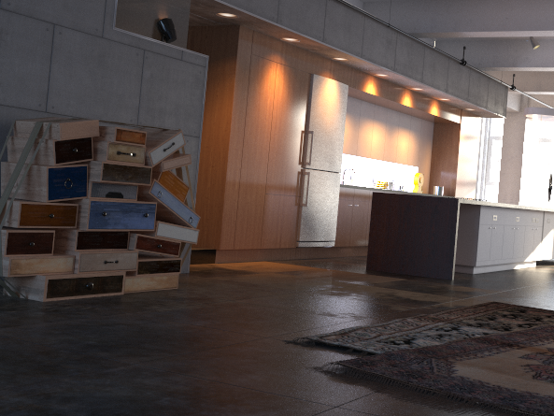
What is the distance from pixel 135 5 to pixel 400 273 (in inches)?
175

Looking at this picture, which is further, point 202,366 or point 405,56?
point 405,56

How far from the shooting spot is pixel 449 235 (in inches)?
377

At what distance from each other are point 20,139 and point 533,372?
12.8 feet

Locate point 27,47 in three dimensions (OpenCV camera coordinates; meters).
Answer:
(-1.87, -1.22, 6.55)

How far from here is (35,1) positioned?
6571 millimetres

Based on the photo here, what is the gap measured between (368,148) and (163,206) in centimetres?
708

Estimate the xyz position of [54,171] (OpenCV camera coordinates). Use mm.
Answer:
(-1521, -257, 5989)

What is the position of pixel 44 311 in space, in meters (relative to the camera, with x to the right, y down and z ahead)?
(-1.43, 0.64, 5.43)

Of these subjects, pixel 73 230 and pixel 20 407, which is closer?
pixel 20 407

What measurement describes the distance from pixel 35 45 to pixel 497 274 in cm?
678

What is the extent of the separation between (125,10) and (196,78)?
3.30 feet

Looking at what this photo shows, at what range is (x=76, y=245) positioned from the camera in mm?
6193

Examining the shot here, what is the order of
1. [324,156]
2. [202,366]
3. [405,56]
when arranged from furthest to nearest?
[405,56] → [324,156] → [202,366]

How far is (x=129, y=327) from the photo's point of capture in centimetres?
504

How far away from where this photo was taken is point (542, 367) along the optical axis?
434 centimetres

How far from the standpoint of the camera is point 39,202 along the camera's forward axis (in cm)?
593

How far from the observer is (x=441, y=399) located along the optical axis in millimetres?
3651

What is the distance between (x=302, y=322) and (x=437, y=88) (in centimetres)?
825

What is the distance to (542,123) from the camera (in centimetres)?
2268

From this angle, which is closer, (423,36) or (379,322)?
(379,322)

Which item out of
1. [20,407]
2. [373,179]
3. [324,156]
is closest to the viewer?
[20,407]

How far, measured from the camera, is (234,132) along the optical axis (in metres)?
9.55
